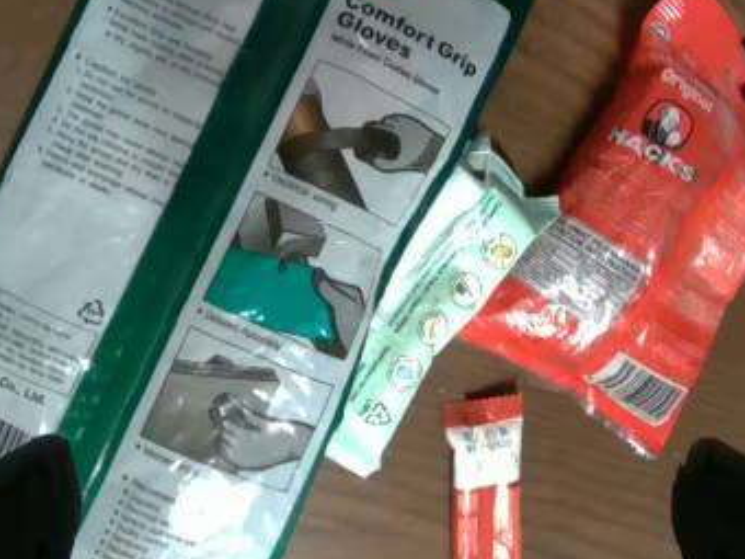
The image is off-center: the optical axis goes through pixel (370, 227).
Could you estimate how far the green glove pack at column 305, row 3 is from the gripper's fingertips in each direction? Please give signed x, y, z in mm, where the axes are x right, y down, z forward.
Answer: (-20, -107, 137)
